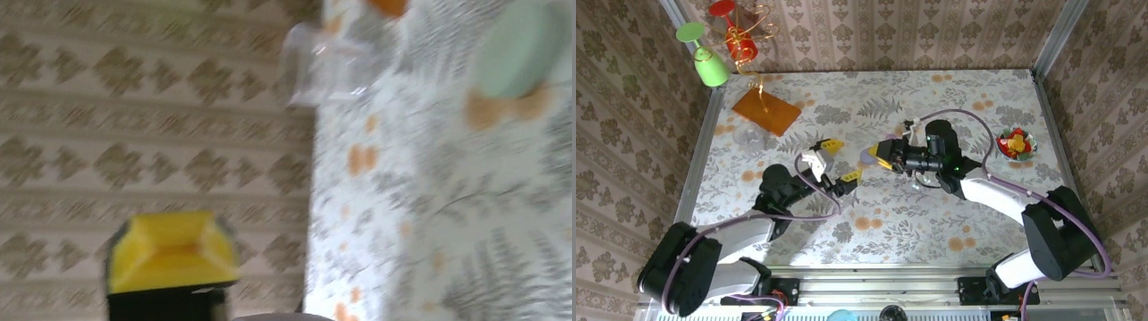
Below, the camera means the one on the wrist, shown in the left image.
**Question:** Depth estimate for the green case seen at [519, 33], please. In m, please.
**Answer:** 0.237 m

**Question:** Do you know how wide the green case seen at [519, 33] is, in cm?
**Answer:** 4.5 cm

